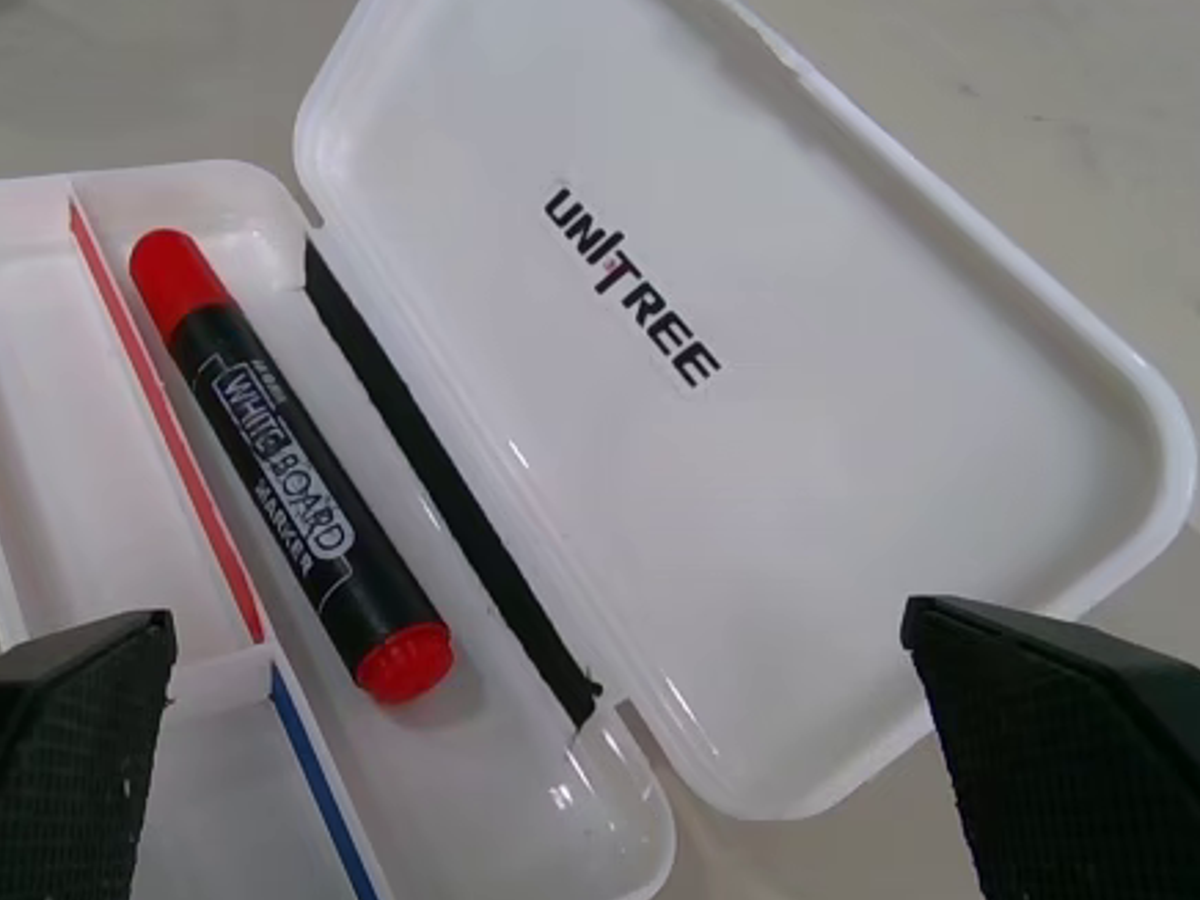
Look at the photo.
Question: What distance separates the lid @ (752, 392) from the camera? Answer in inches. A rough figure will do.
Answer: Approx. 7 in

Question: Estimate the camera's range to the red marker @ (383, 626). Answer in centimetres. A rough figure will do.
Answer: Approx. 18 cm

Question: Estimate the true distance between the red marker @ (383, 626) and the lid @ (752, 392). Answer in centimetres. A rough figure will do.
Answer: Approx. 7 cm

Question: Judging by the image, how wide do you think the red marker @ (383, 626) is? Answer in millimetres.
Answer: Approx. 16 mm

